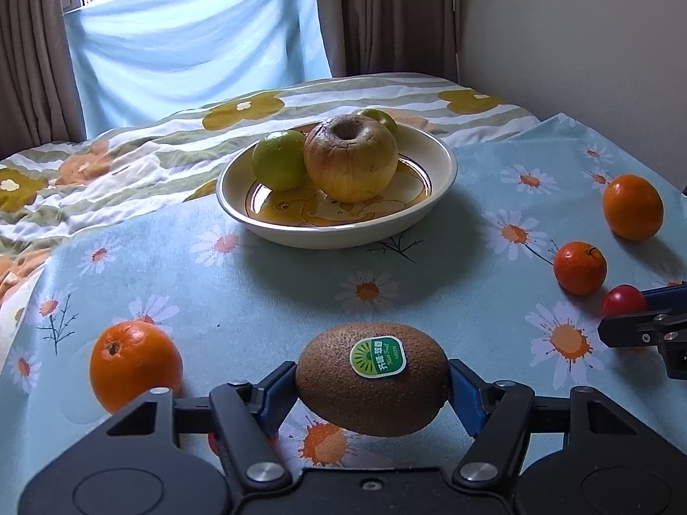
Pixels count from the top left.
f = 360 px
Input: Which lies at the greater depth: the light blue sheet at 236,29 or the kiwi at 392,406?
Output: The light blue sheet.
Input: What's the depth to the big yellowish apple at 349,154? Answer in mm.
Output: 239 millimeters.
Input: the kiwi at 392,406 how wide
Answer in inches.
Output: 2.3 inches.
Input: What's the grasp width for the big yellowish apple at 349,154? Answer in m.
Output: 0.069 meters.
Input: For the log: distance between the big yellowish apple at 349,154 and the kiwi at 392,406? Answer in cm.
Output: 17.8 centimeters.
